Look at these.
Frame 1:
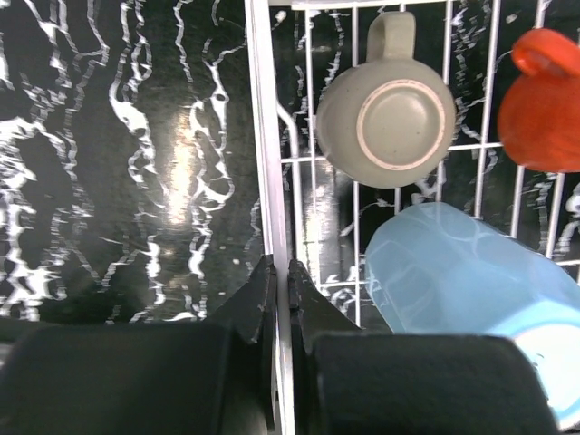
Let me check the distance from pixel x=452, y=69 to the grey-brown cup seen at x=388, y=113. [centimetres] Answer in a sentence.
The actual distance between pixel x=452, y=69 and the grey-brown cup seen at x=388, y=113 is close to 12.9 centimetres.
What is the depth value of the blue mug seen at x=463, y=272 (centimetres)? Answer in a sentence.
Judging by eye, the blue mug seen at x=463, y=272 is 15.7 centimetres from the camera.
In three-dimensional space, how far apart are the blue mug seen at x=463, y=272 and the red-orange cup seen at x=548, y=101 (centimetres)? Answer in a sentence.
Measured point to point, the blue mug seen at x=463, y=272 and the red-orange cup seen at x=548, y=101 are 10.3 centimetres apart.
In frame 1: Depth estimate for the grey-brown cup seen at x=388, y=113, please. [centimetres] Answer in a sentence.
The z-distance from the camera to the grey-brown cup seen at x=388, y=113 is 15.1 centimetres.
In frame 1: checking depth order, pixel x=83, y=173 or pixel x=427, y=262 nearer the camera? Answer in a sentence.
Of pixel x=83, y=173 and pixel x=427, y=262, nearest the camera position is pixel x=427, y=262.
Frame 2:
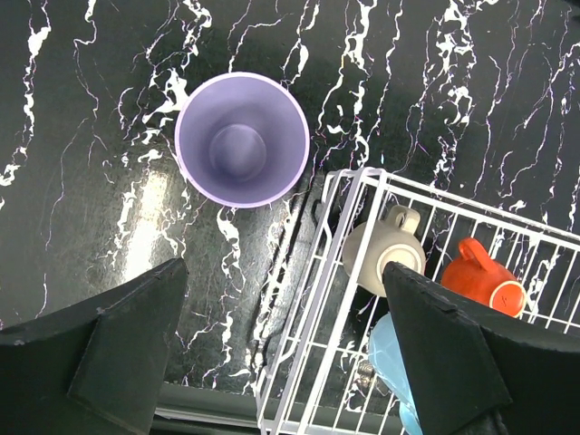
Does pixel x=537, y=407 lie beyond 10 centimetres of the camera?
no
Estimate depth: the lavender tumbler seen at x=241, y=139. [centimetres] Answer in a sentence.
The lavender tumbler seen at x=241, y=139 appears at a camera distance of 35.2 centimetres.
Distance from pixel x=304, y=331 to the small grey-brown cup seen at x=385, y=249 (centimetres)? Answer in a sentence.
Between the small grey-brown cup seen at x=385, y=249 and pixel x=304, y=331, the distance is 9.3 centimetres.
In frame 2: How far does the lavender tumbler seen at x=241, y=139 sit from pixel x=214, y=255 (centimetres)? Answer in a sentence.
From pixel x=214, y=255 to the lavender tumbler seen at x=241, y=139 it is 12.1 centimetres.
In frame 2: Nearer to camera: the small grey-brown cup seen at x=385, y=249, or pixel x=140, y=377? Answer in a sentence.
Depth-wise, of the small grey-brown cup seen at x=385, y=249 and pixel x=140, y=377, the nearer is pixel x=140, y=377.
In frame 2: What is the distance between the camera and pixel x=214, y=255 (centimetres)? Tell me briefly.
The distance from the camera to pixel x=214, y=255 is 36.3 centimetres.
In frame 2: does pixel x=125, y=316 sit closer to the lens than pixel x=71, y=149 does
yes
